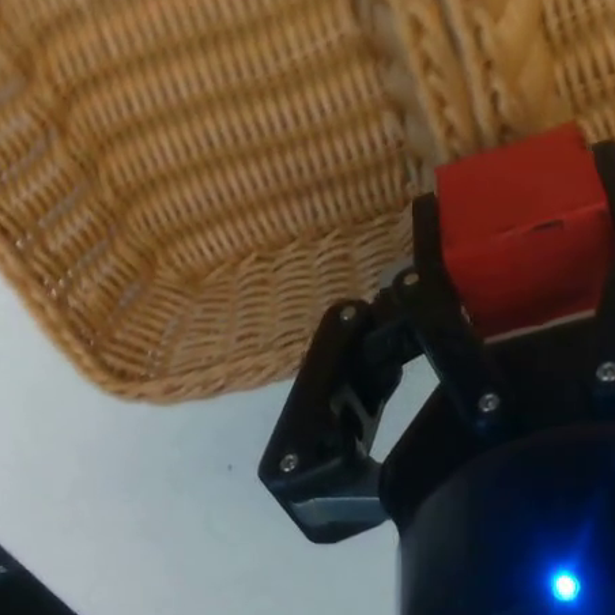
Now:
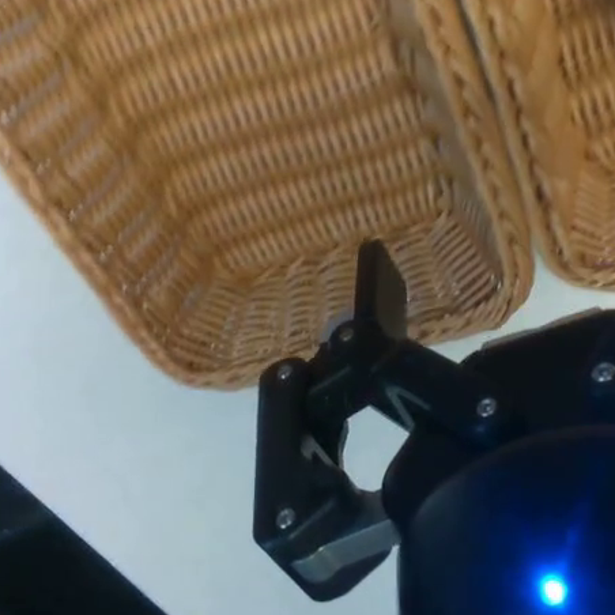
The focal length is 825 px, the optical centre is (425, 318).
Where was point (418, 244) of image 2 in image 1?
[383, 237]
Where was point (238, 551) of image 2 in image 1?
[199, 593]
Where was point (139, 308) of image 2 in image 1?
[63, 306]
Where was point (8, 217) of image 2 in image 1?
out of view
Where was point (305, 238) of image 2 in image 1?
[258, 231]
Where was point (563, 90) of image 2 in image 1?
[546, 56]
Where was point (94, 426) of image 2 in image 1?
[35, 448]
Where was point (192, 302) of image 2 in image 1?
[128, 302]
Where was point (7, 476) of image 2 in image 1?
out of view
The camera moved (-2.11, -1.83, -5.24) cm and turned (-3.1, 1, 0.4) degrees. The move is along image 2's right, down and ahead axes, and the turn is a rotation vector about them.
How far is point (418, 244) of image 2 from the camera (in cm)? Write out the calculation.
Match in image 1: (383, 237)
Lens distortion: small
Without the rotation = (383, 237) rotated by (3.1, -1, -0.4) degrees = (367, 192)
Disparity in y = 192 - 244 = -52 px
Pixels from centre = 192 - 318 = -126 px
Depth = (focal length * move down - pixels from centre * move ahead) / disparity = (825 * (-1.83) - (-126) * (-5.24)) / (-52) = (-1509.75 - 660.24) / (-52) = -2169.99 / (-52) = 41.7 cm
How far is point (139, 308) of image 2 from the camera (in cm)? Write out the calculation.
Match in image 1: (63, 306)
Lens distortion: small
Without the rotation = (63, 306) rotated by (3.1, -1, -0.4) degrees = (45, 264)
Disparity in x = 45 - 139 = -94 px
Pixels from centre = 45 - 425 = -380 px
Depth = (focal length * move right - pixels from centre * move ahead) / disparity = (825 * (-2.11) - (-380) * (-5.24)) / (-94) = (-1740.75 - 1991.2) / (-94) = -3731.95 / (-94) = 39.7 cm
